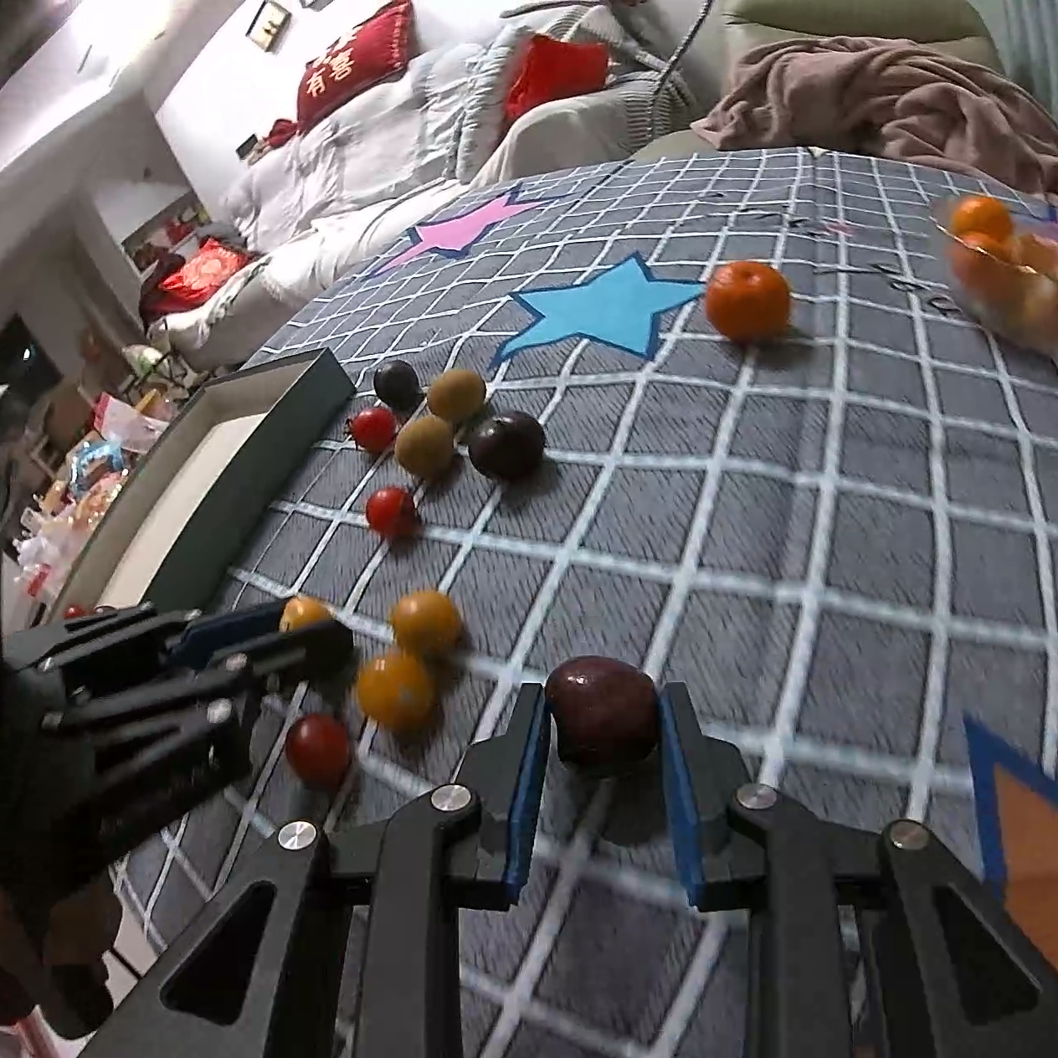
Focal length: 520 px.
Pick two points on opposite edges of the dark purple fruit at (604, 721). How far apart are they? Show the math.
Real size ≈ 2.8 cm
Endpoints: (597, 655), (610, 776)
Size in the image = √((610 - 597)² + (776 - 655)²) = 122 px
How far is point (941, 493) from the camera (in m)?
0.14
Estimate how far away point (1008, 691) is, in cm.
10.4
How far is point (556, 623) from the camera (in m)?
0.15
